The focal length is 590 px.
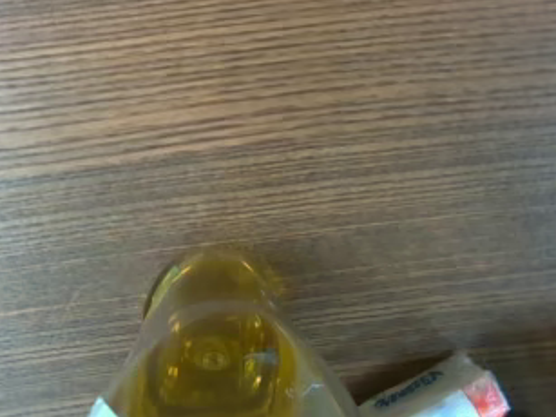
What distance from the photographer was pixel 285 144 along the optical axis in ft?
0.666

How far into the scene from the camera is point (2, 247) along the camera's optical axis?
7.58 inches

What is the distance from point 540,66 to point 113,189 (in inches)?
6.01

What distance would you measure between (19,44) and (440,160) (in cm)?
14.8

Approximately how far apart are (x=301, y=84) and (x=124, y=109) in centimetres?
6.1

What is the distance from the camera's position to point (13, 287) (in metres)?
0.193

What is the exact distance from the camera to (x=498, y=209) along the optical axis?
212 millimetres

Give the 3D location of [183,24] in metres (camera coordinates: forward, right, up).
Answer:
(0.198, -0.032, 0.061)

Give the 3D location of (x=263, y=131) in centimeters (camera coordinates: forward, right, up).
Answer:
(20.2, -0.6, 2.6)

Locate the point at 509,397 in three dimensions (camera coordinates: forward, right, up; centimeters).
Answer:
(21.5, 8.3, -6.8)

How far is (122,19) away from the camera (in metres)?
0.196

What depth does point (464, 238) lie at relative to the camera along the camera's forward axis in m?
0.211

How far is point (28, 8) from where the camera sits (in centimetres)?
19.2

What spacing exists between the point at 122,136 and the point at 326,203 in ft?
0.240

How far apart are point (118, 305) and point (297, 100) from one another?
0.093m

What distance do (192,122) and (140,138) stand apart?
1.9 centimetres

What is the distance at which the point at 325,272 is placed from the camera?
206mm

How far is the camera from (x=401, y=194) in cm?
20.8
